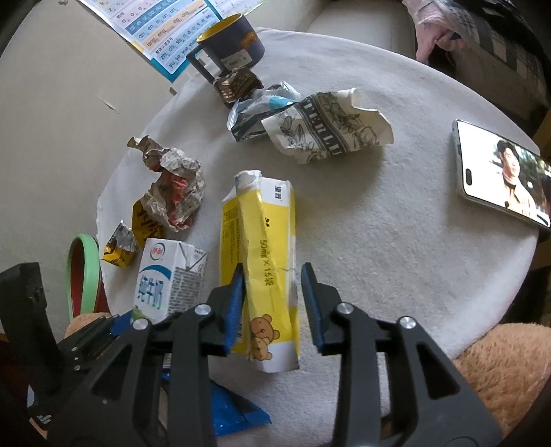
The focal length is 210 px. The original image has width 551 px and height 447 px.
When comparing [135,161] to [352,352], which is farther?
[135,161]

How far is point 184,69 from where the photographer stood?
56.1cm

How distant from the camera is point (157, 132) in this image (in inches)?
12.46

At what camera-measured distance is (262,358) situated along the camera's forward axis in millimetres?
82

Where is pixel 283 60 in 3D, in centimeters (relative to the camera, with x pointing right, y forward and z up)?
(1.3, 24.0, 22.1)

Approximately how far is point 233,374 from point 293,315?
102mm

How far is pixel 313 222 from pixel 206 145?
164 millimetres

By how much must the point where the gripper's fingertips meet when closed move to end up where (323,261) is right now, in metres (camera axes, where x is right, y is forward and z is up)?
(0.033, 0.013, 0.005)

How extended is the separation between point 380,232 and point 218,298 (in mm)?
110

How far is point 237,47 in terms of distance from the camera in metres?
0.23

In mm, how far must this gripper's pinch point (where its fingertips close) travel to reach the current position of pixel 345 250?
50

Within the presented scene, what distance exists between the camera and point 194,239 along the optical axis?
19.8 centimetres

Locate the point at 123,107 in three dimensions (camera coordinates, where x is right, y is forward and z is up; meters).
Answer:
(-0.449, 0.445, 0.325)

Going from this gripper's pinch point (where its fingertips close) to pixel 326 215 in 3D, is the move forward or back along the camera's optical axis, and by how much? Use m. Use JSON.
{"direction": "forward", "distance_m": 0.022}

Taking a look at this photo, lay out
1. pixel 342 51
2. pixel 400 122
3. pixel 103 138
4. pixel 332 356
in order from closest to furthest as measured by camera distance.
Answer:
pixel 332 356, pixel 400 122, pixel 342 51, pixel 103 138

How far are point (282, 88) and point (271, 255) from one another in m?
0.17

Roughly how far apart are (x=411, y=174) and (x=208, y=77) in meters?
0.30

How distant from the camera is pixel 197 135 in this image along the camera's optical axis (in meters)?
0.25

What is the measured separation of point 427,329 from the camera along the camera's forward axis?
0.314 feet

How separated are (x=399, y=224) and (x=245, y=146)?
0.16m

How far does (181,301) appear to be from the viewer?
15.3 centimetres

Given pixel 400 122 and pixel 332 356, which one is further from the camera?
pixel 400 122

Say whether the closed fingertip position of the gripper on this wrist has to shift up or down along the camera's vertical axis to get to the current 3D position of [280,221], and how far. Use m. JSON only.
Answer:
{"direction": "up", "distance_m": 0.034}

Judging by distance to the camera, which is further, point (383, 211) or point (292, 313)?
point (383, 211)

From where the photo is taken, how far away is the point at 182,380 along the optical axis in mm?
43

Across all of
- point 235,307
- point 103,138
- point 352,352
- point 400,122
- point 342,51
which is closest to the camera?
point 352,352

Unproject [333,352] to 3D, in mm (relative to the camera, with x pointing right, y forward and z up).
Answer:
(22, 65, -51)
